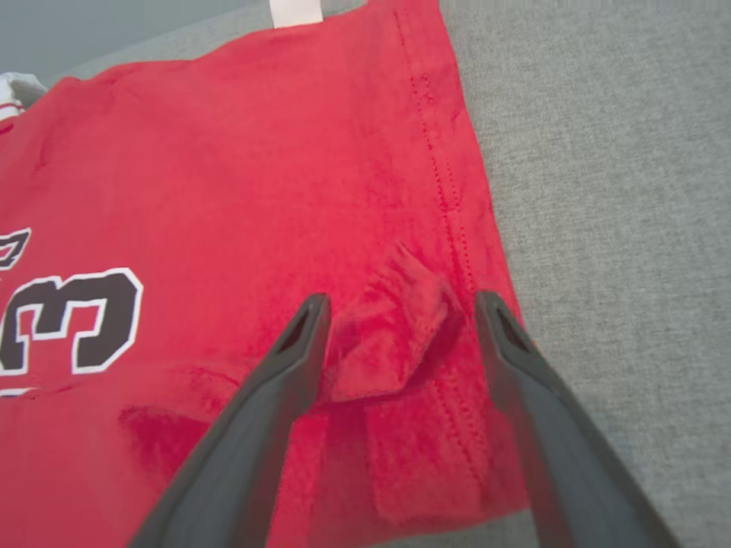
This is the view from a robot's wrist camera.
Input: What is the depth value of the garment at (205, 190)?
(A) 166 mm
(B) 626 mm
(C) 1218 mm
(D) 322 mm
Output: (A) 166 mm
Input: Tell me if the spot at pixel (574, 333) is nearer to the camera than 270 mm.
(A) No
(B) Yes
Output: (B) Yes
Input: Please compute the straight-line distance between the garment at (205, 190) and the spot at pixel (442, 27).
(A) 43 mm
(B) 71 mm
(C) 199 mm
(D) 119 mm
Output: (D) 119 mm
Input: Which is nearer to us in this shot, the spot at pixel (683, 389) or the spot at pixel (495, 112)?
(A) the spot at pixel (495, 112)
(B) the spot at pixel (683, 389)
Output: (B) the spot at pixel (683, 389)
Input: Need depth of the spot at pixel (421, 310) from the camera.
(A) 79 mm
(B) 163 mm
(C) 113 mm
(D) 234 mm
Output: (C) 113 mm
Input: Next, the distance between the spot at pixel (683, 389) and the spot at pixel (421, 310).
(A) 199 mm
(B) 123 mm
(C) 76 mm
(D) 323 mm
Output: (C) 76 mm
